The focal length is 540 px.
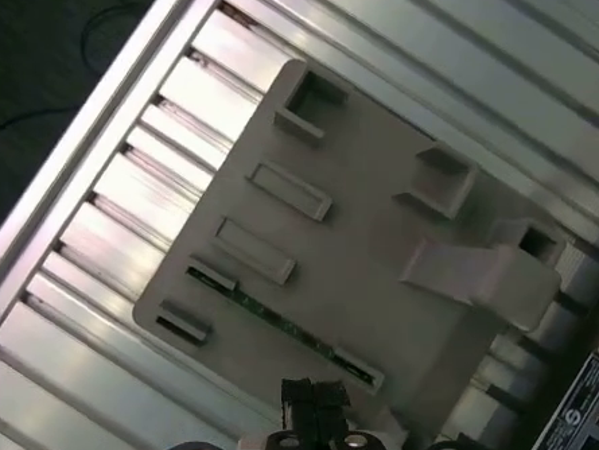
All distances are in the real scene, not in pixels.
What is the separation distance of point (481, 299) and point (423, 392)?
0.158 m

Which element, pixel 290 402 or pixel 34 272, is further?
pixel 34 272

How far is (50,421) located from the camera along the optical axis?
35.3 centimetres

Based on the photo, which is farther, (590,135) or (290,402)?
(590,135)

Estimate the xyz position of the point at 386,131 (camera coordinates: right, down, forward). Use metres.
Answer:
(0.059, -0.063, 0.361)

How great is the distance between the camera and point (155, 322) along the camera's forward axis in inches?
12.91

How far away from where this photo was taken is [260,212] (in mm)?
353

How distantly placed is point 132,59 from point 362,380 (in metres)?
0.260

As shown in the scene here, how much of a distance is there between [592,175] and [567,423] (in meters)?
0.168

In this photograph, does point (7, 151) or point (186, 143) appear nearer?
point (186, 143)

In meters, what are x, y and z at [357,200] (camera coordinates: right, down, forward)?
(0.038, -0.017, 0.359)

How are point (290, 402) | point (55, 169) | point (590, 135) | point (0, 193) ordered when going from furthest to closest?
point (0, 193) → point (590, 135) → point (55, 169) → point (290, 402)

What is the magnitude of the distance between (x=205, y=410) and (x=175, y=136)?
185mm

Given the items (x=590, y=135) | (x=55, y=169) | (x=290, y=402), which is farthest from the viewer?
(x=590, y=135)

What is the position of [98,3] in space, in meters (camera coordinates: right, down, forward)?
(-0.451, -0.498, 1.155)

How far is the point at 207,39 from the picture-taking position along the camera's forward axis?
35.9 cm

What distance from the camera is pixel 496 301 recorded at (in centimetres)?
22.5

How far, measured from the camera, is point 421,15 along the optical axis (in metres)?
0.369

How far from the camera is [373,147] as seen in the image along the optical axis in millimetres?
360

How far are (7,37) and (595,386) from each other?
126.7 cm

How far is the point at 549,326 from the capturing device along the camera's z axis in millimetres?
376

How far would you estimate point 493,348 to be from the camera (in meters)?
0.374

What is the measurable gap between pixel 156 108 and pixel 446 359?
0.258 metres
